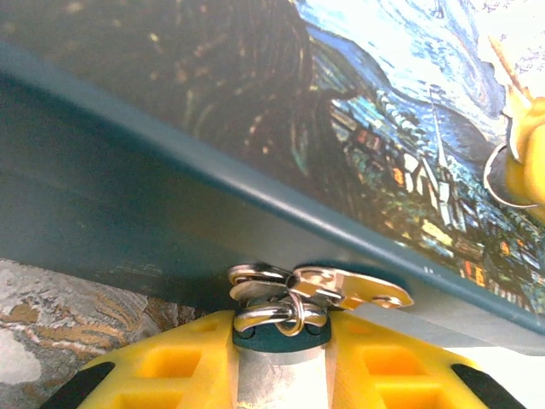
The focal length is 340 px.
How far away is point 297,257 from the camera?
0.048m

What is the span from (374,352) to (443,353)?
0.013 meters

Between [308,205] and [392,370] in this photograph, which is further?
[392,370]

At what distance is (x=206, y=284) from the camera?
2.97 inches

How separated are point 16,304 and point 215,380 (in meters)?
0.053

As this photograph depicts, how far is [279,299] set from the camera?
0.244 feet

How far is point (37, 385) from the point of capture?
75 millimetres

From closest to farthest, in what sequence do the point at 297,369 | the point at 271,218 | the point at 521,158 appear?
the point at 271,218, the point at 521,158, the point at 297,369

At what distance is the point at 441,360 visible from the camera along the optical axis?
2.51 inches

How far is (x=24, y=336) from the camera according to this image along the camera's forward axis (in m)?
0.076

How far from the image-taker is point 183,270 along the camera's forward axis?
0.068m

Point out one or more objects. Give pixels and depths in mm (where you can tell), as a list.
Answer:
- fine wire ring (496, 175)
- padlock (274, 335): 81 mm
- flat metal plate (349, 290)

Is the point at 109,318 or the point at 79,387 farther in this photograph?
the point at 109,318

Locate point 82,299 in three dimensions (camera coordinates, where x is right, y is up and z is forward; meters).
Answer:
(-0.050, -0.024, 0.085)

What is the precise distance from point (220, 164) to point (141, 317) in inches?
2.93

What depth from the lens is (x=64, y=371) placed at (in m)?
0.078

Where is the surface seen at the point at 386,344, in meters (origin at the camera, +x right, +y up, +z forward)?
(0.023, -0.030, 0.070)

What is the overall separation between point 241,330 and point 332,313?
0.080 feet
